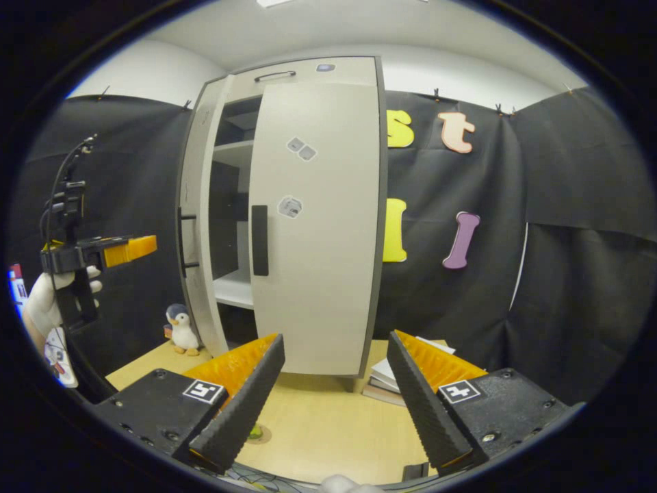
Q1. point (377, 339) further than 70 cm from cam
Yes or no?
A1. Yes

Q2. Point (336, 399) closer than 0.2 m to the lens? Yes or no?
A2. No

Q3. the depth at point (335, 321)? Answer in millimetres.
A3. That's 449 mm.

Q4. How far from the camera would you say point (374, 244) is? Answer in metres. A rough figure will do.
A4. The camera is 0.41 m from point (374, 244).

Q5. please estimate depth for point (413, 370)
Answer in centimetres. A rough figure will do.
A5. It's roughly 9 cm from the lens.

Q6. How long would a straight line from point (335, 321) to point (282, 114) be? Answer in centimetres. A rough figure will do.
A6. Around 52 cm, point to point.

